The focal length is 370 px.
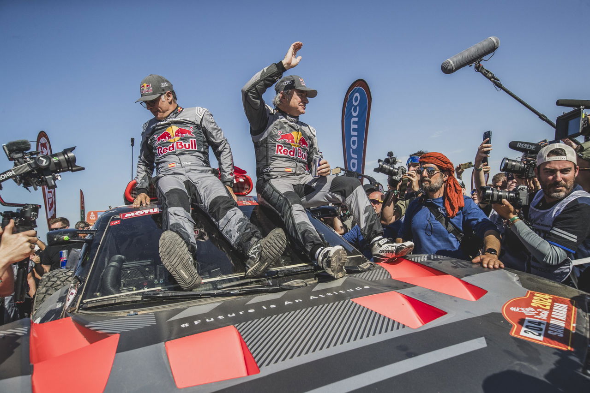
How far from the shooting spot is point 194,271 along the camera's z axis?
89.7 inches

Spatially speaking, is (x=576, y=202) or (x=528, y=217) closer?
(x=576, y=202)

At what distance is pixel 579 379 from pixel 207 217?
2602 mm

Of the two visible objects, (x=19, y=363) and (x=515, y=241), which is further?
(x=515, y=241)

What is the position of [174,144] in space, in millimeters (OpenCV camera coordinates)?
(-1188, -513, 3611)

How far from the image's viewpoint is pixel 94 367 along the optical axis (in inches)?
53.8

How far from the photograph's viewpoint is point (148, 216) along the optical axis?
9.73 ft

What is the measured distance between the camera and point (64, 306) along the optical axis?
2.21 m

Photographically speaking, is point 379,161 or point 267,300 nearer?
point 267,300

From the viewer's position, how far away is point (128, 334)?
1.66m

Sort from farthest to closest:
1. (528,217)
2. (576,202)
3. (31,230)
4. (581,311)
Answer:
1. (528,217)
2. (576,202)
3. (31,230)
4. (581,311)

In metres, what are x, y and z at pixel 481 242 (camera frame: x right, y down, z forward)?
(1.75, 0.44, 3.44)

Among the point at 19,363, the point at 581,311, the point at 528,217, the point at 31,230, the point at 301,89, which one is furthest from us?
the point at 301,89

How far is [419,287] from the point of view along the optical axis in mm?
2244

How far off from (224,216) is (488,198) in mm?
2102

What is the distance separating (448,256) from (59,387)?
3129 mm

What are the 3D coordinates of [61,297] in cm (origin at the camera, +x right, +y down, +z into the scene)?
(-165, 72, 259)

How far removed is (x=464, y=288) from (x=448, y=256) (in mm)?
1082

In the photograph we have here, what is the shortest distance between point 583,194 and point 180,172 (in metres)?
3.36

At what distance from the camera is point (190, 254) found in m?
2.42

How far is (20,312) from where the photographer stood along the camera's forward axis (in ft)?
9.24

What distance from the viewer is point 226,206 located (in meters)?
2.99

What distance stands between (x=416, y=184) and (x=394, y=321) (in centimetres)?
269
